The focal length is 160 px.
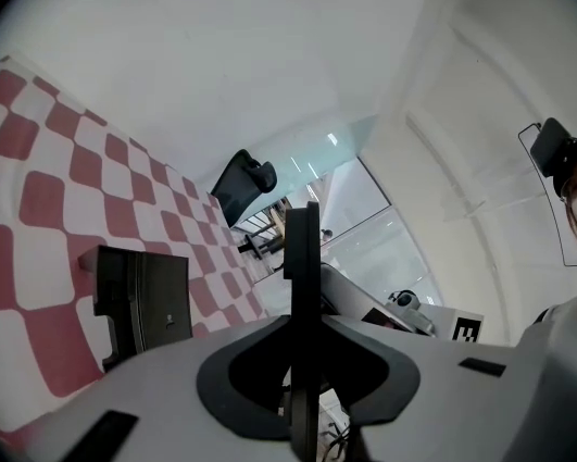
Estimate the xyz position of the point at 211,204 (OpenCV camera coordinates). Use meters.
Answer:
(-0.293, -0.100, 0.600)

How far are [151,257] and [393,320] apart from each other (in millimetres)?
238

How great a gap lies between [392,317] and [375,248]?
2306 mm

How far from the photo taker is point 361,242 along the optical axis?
84.36 inches

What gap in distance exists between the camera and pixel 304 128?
1221mm

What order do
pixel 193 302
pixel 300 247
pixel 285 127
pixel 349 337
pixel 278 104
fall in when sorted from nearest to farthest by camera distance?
pixel 349 337, pixel 300 247, pixel 193 302, pixel 278 104, pixel 285 127

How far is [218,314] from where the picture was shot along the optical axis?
1.099 ft

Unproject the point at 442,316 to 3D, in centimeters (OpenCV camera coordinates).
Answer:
(13.8, 7.7, 10.2)

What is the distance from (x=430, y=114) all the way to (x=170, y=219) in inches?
87.38

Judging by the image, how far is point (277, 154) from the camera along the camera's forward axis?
4.497 ft

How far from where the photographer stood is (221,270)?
448mm

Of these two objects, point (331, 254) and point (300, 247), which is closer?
point (300, 247)

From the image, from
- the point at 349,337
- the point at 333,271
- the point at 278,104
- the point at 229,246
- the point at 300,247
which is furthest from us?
the point at 278,104

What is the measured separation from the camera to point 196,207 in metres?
0.48

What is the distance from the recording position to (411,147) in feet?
5.19

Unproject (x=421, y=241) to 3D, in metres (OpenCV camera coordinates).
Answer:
(1.839, 0.140, 1.901)

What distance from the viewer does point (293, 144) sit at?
1332 mm

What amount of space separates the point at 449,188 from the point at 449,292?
154.4 centimetres

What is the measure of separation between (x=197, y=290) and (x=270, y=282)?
1942 millimetres

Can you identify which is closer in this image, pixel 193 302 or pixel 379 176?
pixel 193 302

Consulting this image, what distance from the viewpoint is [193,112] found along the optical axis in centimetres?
72.4

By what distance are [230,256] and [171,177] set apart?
1.012ft

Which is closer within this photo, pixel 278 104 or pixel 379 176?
pixel 278 104
